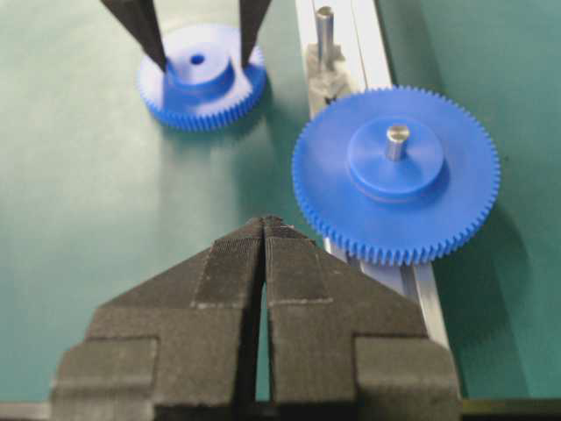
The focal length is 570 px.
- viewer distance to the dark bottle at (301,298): no dark bottle visible
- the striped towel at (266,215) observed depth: not in frame
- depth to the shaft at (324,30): 378 millimetres
